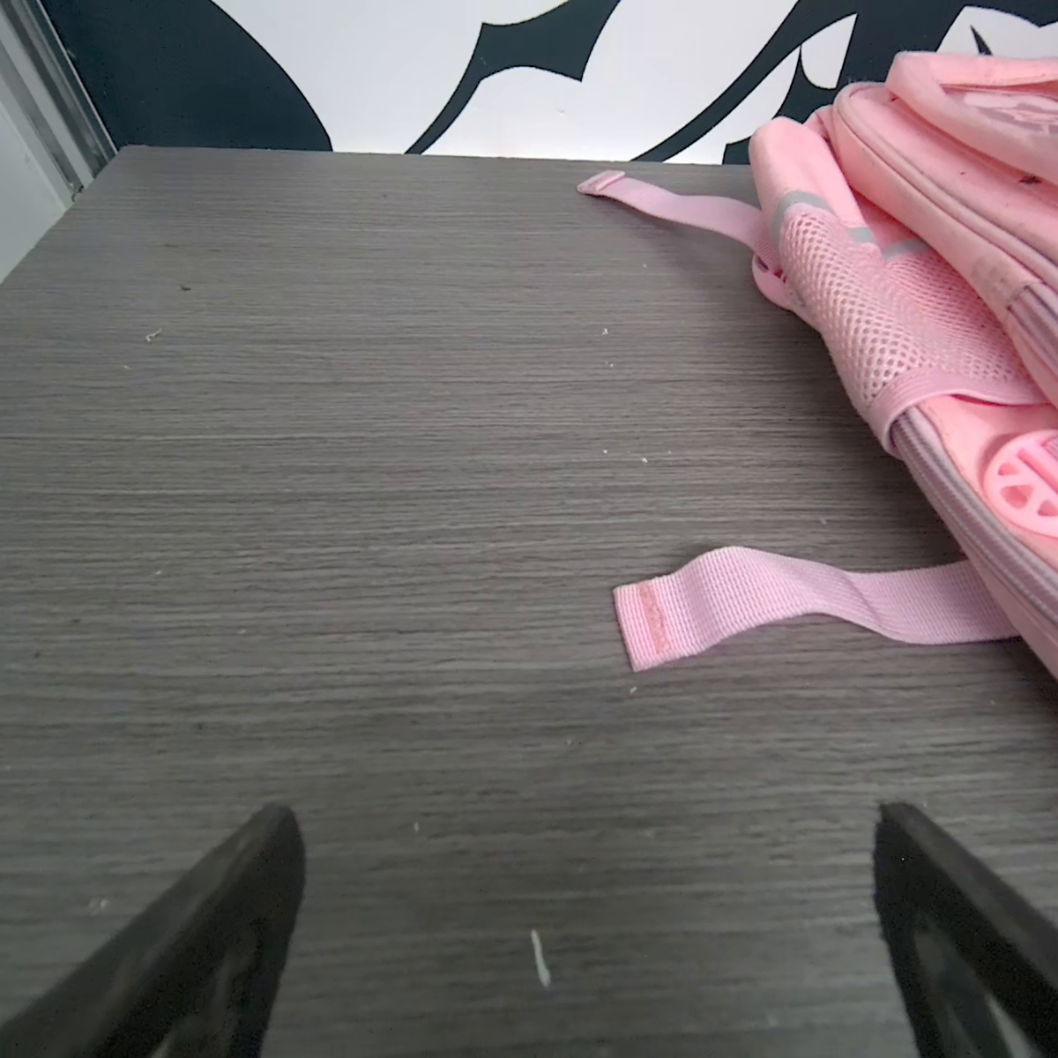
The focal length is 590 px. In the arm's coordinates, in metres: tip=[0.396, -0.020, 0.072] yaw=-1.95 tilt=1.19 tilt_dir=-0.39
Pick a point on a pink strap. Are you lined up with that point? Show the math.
Pink strap: pixel (739, 589)
Where the gripper would land if lowered straight down: (564, 917)
Gap right in the picture ≈ 0.053 m
Gap up in the picture ≈ 0.078 m
Picture right, in the arm's axes = (cos(yaw), sin(yaw)) = (cos(-1.95), sin(-1.95)) = (-0.370, -0.929)
Picture up, in the arm's axes = (-sin(yaw), cos(yaw)) = (0.929, -0.370)
Move = gap right * picture right + gap up * picture up = 0.053 * (-0.370, -0.929) + 0.078 * (0.929, -0.370) = (0.053, -0.078) m
New position = tip + move = (0.396, -0.020) + (0.053, -0.078) = (0.449, -0.098) m
Length of the move = sqrt(0.053^2 + (-0.078)^2) = 0.094 m
Lined up (within 0.02 m)? 0.094 >= 0.02, so no
